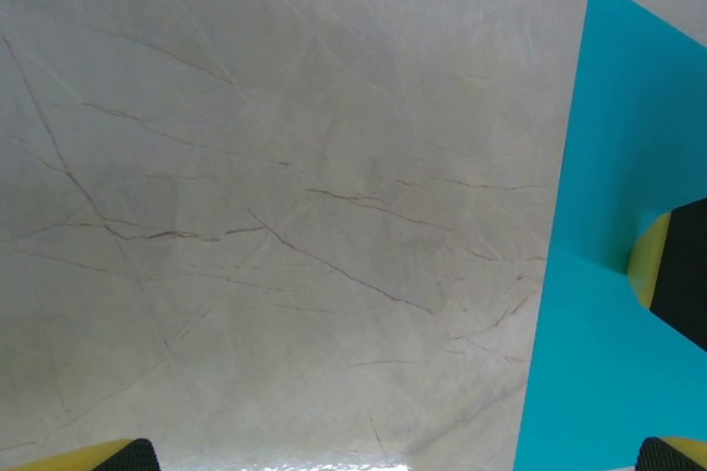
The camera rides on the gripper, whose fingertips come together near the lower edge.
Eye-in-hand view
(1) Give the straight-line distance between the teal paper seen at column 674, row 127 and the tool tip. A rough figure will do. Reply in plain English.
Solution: roughly 8 inches
